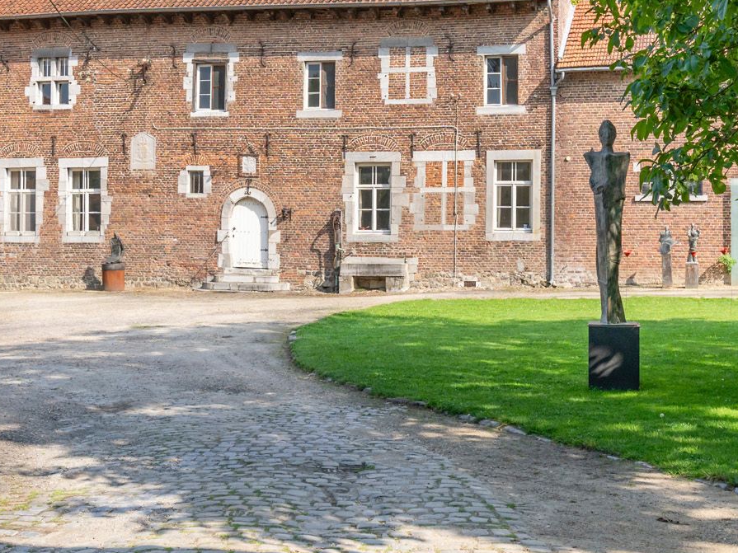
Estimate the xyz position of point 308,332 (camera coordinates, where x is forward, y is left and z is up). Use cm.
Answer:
(1702, 91, -84)

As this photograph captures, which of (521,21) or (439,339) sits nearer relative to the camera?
(439,339)

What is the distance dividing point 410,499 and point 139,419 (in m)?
3.79

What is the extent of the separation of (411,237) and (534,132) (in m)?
3.82

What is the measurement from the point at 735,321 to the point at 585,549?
1342cm

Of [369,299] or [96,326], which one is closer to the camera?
[96,326]

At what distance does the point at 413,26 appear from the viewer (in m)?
26.2

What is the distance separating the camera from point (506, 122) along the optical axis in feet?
84.7

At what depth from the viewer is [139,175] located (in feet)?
91.6

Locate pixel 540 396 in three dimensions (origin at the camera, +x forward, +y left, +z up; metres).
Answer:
(10.92, -1.66, -1.15)

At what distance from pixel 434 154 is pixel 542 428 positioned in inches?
681

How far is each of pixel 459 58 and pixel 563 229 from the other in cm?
469

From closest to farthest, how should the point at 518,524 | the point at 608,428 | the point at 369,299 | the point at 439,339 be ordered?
the point at 518,524 → the point at 608,428 → the point at 439,339 → the point at 369,299

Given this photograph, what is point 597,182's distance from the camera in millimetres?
12091

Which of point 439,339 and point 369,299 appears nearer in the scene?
point 439,339

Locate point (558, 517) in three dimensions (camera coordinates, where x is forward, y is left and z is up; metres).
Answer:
(6.82, -1.14, -1.44)

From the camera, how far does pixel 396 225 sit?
26.6 metres

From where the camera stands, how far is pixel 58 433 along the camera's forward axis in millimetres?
9630

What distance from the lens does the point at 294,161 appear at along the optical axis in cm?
2709

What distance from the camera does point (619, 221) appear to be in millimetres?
12167

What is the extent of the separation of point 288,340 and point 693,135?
334 inches

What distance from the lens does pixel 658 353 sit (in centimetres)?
1415

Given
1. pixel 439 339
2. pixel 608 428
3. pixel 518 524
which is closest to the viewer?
pixel 518 524
